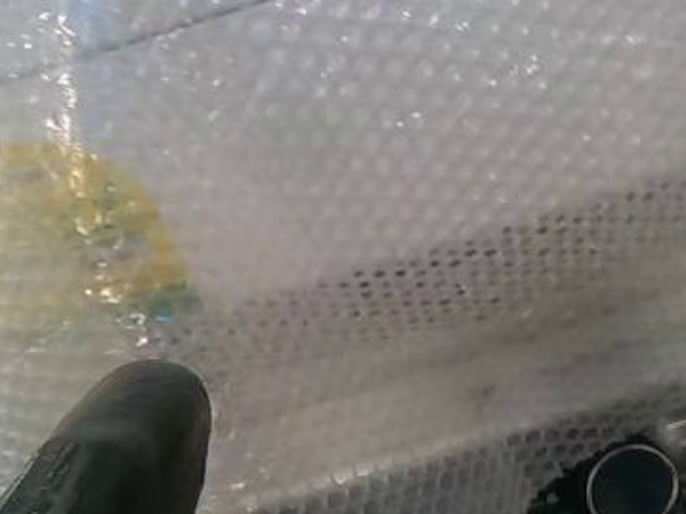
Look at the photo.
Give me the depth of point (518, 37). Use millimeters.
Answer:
244 millimeters
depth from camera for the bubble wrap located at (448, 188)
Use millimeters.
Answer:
265 millimeters
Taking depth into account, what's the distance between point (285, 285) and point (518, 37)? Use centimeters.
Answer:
11.5 centimeters
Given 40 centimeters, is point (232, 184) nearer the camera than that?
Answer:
yes
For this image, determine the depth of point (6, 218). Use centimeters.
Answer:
25.2 centimeters
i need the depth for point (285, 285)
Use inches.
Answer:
10.9 inches
